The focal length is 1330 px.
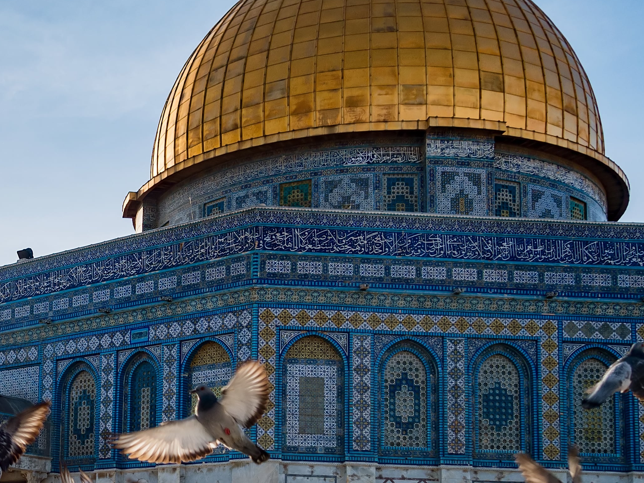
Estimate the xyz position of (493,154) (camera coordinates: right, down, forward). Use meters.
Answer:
(2.82, -1.43, 21.97)

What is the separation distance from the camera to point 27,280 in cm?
2186

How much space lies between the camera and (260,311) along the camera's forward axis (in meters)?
18.7

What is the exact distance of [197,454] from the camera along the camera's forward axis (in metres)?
6.90

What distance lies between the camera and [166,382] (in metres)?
19.4

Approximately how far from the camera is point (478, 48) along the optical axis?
74.5 feet

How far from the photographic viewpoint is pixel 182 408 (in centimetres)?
1920

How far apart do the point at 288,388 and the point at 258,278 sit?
1.62m

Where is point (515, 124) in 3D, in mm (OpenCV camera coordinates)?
(3245, -1950, 22392)

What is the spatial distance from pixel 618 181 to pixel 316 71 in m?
6.03

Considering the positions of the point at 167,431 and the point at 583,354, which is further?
the point at 583,354

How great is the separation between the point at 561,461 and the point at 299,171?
666 cm

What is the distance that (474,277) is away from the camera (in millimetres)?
19159

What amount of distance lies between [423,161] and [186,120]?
477 centimetres

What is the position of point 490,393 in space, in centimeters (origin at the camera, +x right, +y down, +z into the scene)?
(242, 218, 1897)

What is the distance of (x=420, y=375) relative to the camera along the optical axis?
19.0m

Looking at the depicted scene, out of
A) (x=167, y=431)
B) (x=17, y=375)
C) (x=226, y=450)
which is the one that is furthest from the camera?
(x=17, y=375)

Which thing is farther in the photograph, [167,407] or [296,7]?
[296,7]

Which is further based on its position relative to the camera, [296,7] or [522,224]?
[296,7]

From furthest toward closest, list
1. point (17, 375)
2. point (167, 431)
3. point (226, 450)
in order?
1. point (17, 375)
2. point (226, 450)
3. point (167, 431)

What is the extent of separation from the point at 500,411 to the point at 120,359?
19.2 feet

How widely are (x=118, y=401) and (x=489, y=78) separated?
8216 mm

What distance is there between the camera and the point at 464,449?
18.6 m
